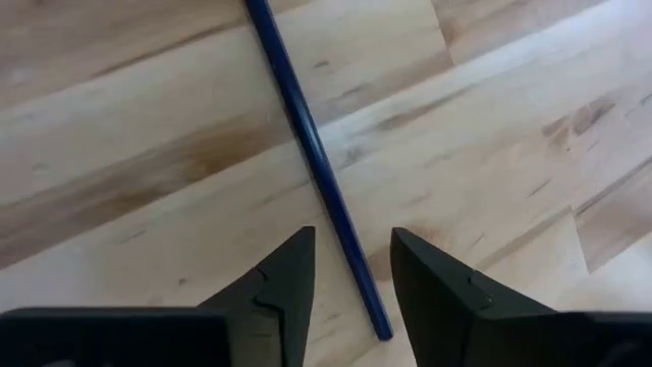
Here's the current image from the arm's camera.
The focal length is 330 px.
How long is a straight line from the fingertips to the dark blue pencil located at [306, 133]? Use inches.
The dark blue pencil located at [306, 133] is 2 inches away.

